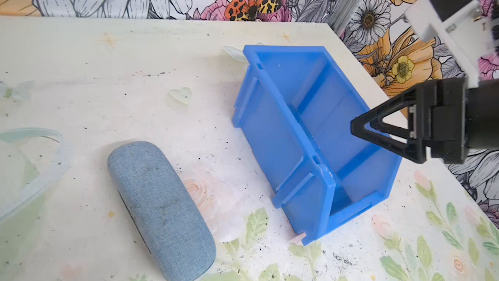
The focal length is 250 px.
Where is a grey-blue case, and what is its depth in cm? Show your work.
Position in the image: (173, 228)
Endpoints: (126, 144), (199, 276)
Size in the image = √((199 − 126)² + (276 − 144)²) = 151 px
Real size ≈ 15.7 cm
Distance = focal length × real size ÷ size in the image = 250 × 15.7 ÷ 151 = 26.0 cm
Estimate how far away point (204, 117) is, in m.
0.38
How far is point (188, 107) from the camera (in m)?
0.38
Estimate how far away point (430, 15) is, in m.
0.22
